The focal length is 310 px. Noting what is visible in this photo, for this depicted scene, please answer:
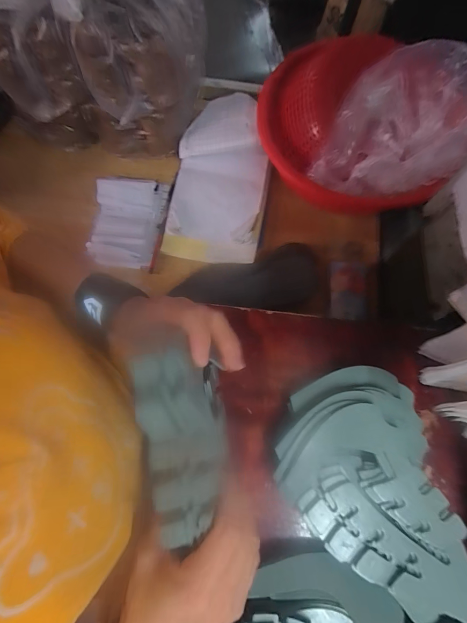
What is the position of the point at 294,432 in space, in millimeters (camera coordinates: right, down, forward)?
(62, 125, 319)

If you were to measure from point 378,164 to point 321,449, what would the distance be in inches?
18.01

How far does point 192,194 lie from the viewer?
2.202ft

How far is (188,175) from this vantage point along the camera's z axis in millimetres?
686

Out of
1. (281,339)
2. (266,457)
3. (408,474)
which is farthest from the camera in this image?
(281,339)

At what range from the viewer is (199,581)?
192mm

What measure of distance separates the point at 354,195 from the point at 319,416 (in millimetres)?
440

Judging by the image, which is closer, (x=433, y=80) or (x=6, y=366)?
(x=6, y=366)

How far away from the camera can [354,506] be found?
29.1 cm

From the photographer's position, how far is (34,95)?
593 millimetres

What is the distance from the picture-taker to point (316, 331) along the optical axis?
38.6 centimetres

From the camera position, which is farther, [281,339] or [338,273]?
[338,273]

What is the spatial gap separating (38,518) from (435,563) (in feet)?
1.075

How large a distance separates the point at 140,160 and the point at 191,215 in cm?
20.0

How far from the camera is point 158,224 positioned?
67.1 cm

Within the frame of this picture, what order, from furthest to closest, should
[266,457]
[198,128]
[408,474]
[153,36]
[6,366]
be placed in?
1. [198,128]
2. [153,36]
3. [266,457]
4. [408,474]
5. [6,366]

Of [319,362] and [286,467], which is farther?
[319,362]

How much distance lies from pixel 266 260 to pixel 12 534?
54.2 centimetres

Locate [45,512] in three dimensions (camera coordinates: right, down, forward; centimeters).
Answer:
(-11.1, 11.9, 17.7)

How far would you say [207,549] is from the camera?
19.4 cm

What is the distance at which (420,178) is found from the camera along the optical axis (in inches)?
21.77

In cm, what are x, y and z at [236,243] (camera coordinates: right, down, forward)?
(0.5, -14.3, 65.5)

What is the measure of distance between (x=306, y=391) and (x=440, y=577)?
0.191 metres
